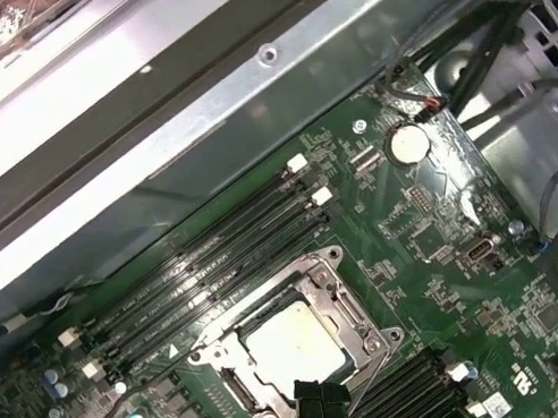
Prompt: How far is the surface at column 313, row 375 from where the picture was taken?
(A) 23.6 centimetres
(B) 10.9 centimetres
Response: A

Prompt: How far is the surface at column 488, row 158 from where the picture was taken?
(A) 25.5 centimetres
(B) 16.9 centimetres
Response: A

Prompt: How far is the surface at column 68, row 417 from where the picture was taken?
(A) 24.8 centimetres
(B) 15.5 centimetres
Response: A

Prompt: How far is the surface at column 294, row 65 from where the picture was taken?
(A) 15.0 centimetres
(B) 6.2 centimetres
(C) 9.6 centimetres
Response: C

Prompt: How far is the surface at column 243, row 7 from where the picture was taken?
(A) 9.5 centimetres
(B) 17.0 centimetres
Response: A

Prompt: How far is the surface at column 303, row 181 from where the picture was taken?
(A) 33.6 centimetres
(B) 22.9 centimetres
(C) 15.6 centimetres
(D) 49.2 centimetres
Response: B

